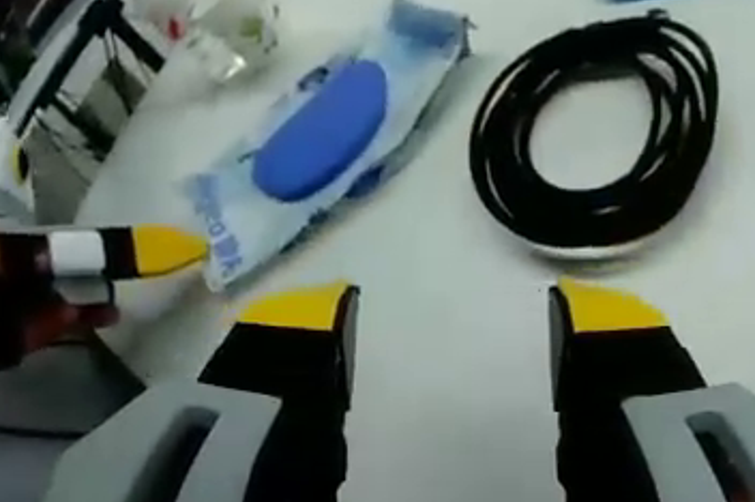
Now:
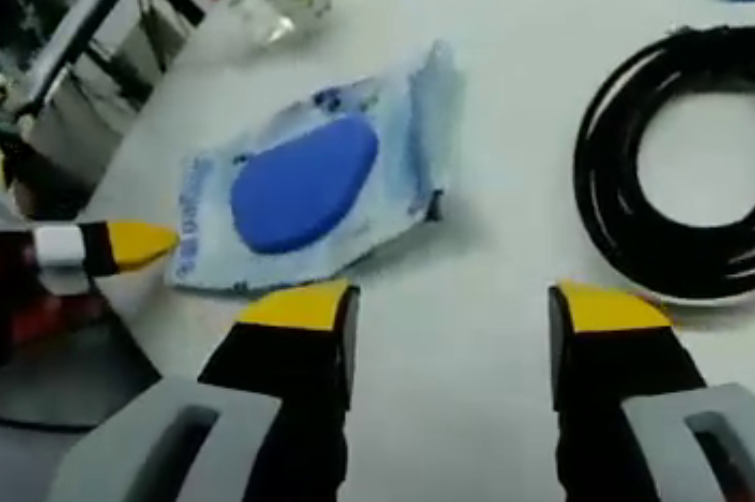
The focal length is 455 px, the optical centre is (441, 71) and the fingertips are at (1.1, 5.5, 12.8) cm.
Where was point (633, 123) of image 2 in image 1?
[522, 115]
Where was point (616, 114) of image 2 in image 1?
[504, 110]
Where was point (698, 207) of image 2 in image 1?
[580, 174]
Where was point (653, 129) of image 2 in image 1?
[543, 117]
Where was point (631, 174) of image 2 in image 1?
[523, 155]
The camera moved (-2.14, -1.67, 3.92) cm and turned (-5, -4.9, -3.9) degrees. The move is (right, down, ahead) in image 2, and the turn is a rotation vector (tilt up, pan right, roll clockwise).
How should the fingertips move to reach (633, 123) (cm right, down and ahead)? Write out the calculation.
Match in image 1: (522, 115)
Lens distortion: too large to triangulate
Depth by eye ≈ 17.1 cm
Right of the camera ≈ 7.7 cm
Down from the camera ≈ 2.1 cm
Offset = (right, down, depth) - fingertips = (7.7, 2.1, 17.1) - (1.1, 5.5, 12.8) = (6.6, -3.4, 4.3) cm
Would closing now pinch that exact spot? no
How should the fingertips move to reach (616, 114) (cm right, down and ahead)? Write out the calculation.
Match in image 1: (504, 110)
Lens distortion: too large to triangulate
Depth by eye ≈ 17.1 cm
Right of the camera ≈ 7.0 cm
Down from the camera ≈ 1.7 cm
Offset = (right, down, depth) - fingertips = (7.0, 1.7, 17.1) - (1.1, 5.5, 12.8) = (5.9, -3.8, 4.3) cm
Would closing now pinch that exact spot? no
